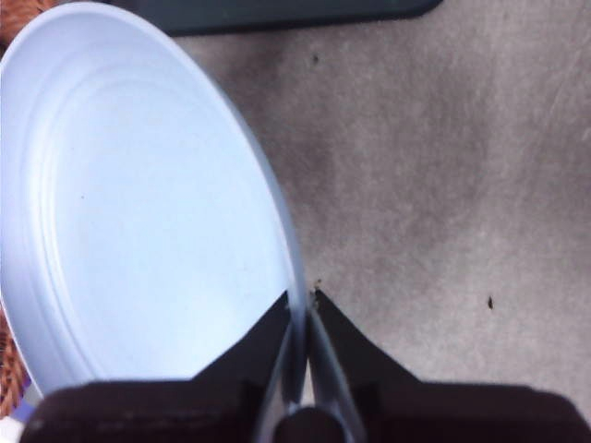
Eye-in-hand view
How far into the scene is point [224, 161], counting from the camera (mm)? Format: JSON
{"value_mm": 147}
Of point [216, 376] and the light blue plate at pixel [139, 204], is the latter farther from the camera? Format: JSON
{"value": true}
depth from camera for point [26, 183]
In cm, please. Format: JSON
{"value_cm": 21.4}
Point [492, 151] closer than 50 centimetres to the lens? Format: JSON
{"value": true}
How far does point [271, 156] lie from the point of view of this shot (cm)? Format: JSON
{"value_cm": 26.2}
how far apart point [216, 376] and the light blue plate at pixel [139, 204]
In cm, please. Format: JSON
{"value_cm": 12.6}
